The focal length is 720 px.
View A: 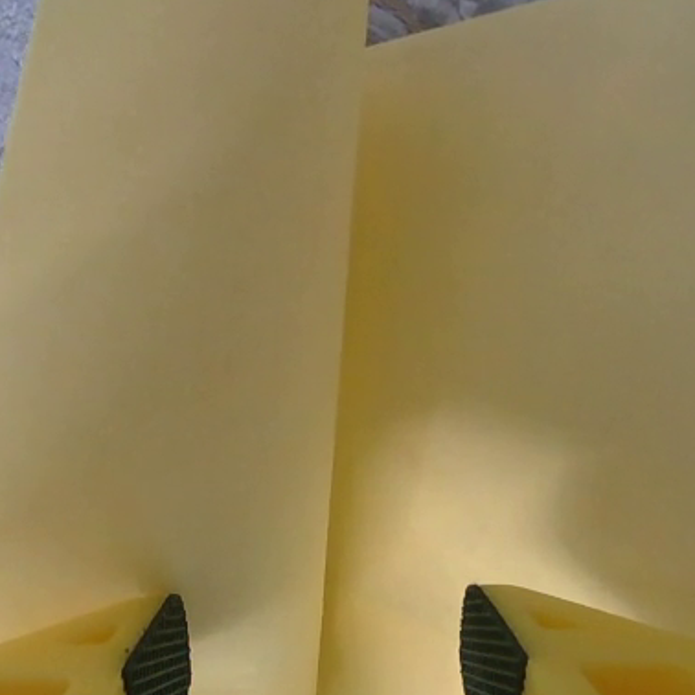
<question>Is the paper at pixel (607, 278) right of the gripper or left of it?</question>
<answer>right</answer>
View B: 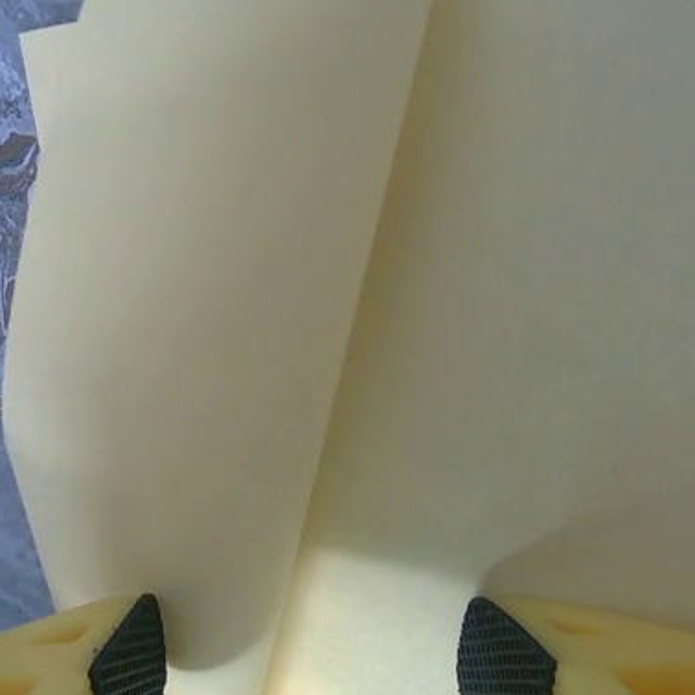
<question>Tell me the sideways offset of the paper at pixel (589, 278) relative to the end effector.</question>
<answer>right 2.7 cm</answer>
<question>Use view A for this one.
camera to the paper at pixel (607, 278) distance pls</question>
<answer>8.8 cm</answer>
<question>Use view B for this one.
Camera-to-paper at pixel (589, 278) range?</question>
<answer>7.3 cm</answer>
